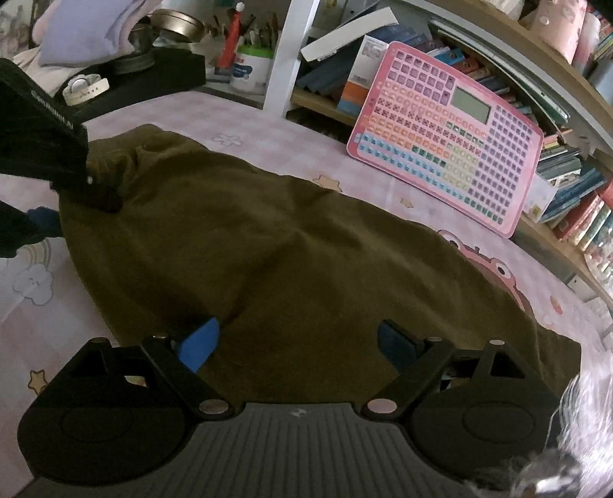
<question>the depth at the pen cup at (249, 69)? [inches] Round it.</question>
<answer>Around 19 inches</answer>
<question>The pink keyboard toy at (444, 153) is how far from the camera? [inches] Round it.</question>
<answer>Around 14 inches</answer>
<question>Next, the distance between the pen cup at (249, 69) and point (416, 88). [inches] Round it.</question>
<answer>Around 13 inches</answer>
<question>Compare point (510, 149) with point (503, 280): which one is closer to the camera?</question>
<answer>Point (503, 280)</answer>
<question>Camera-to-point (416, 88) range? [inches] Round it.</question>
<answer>Around 14 inches</answer>
